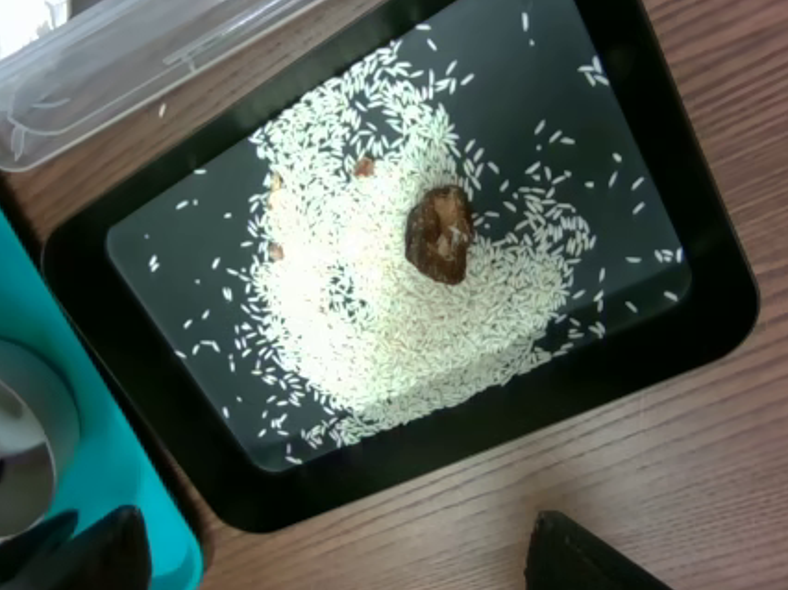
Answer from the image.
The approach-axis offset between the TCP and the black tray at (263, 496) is 19.5 centimetres.
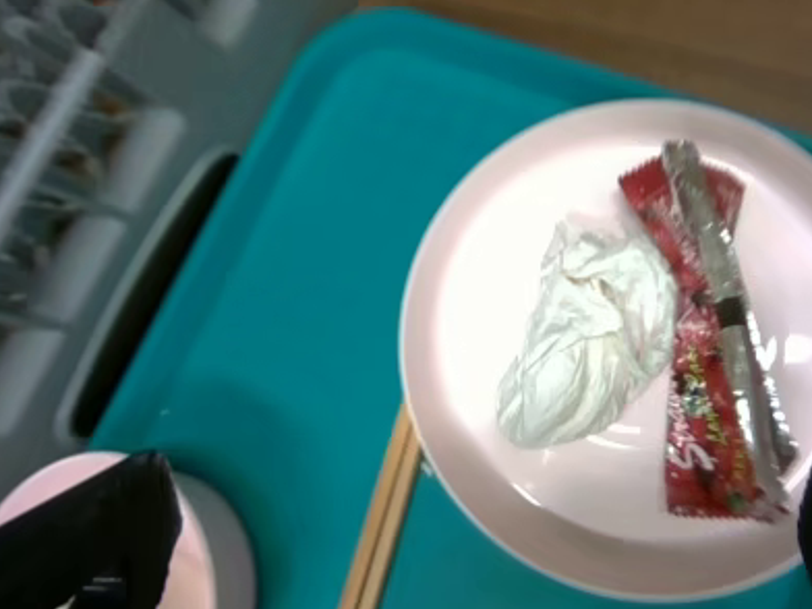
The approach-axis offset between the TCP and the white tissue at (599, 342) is 14.7 centimetres.
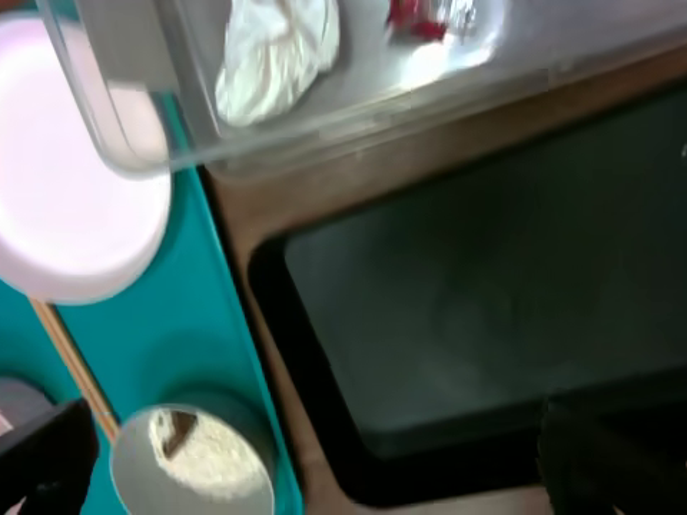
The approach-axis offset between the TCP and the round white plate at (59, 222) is 23.7 centimetres.
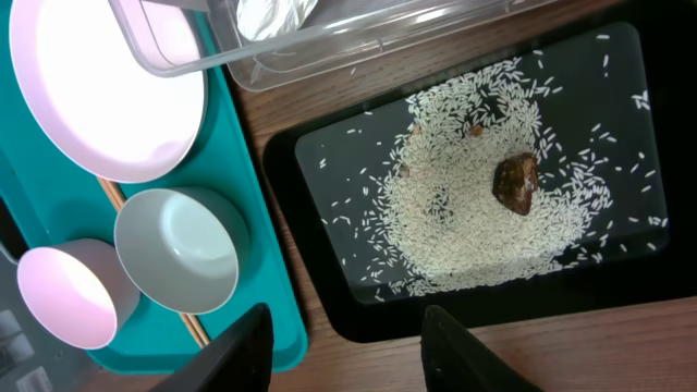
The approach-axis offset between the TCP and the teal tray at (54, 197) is 26.7 centimetres.
